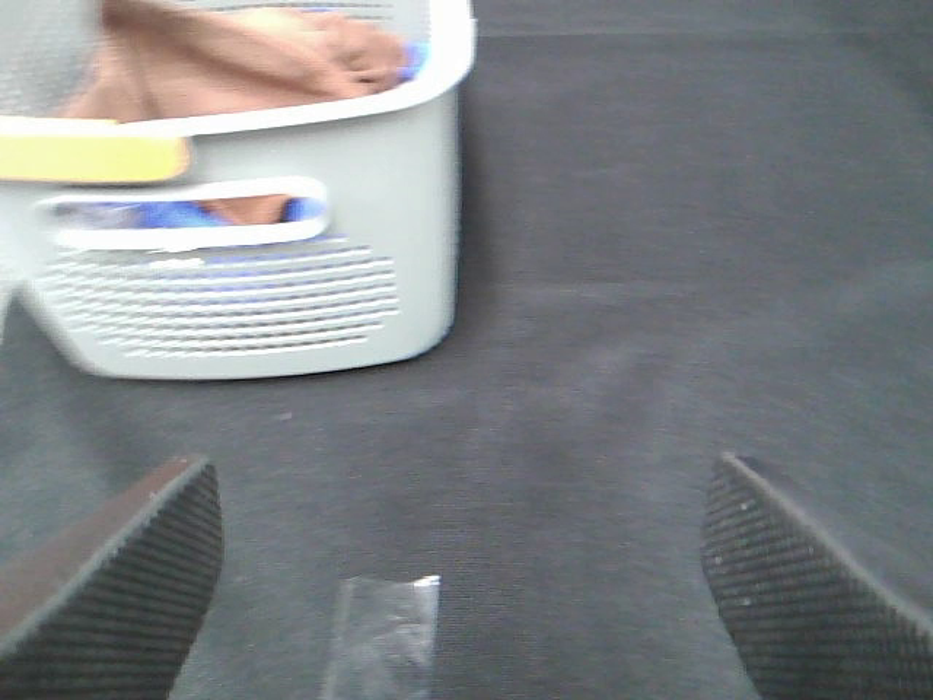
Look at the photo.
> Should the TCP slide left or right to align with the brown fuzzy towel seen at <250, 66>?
Left.
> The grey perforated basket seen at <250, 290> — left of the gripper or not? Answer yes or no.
yes
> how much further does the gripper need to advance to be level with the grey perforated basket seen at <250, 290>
0.253m in the pointing direction.
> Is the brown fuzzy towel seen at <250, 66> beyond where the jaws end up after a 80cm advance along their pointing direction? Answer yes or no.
no
